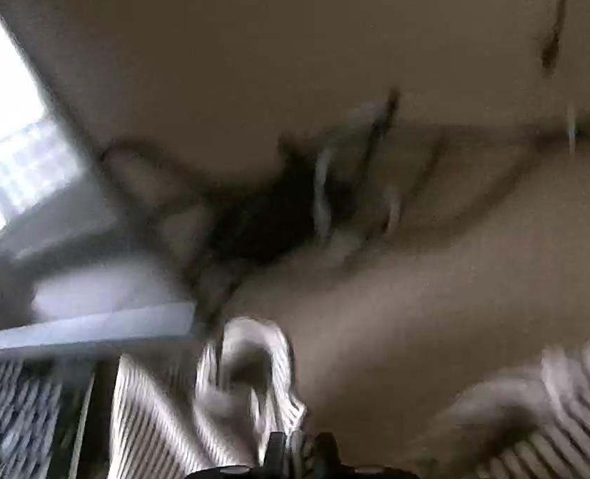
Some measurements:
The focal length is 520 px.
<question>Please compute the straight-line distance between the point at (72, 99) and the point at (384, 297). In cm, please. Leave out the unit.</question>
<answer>33.8</answer>
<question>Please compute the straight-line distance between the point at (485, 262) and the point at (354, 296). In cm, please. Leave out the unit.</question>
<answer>8.0</answer>
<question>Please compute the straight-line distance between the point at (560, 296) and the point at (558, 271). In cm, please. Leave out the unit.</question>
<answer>1.7</answer>
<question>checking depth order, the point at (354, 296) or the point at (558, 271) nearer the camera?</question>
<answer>point at (558, 271)</answer>
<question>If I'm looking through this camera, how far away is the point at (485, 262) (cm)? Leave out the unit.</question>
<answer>28.2</answer>
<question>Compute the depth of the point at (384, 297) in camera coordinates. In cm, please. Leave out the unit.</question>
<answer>30.3</answer>
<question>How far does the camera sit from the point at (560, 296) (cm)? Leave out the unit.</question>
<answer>24.0</answer>
